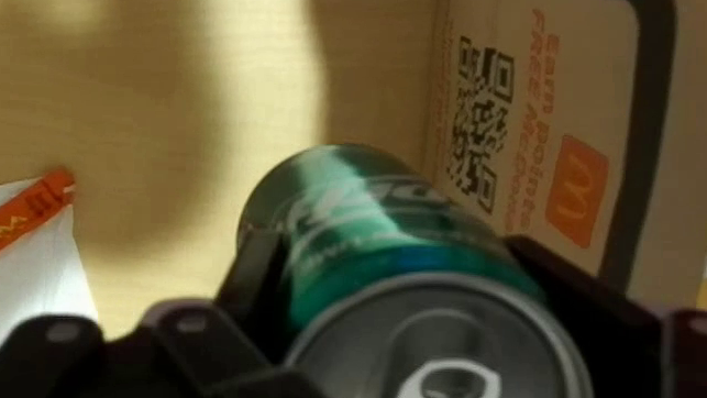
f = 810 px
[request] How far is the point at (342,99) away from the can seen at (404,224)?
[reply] About 392 millimeters.
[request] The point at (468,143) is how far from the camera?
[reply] Around 449 millimeters.
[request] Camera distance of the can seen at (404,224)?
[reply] Roughly 141 millimeters.
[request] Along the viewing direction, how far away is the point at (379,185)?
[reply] The depth is 159 millimeters.
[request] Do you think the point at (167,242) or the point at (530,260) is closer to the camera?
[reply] I'd say the point at (530,260).
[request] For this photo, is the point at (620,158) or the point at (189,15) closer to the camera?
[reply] The point at (620,158), by the look of it.
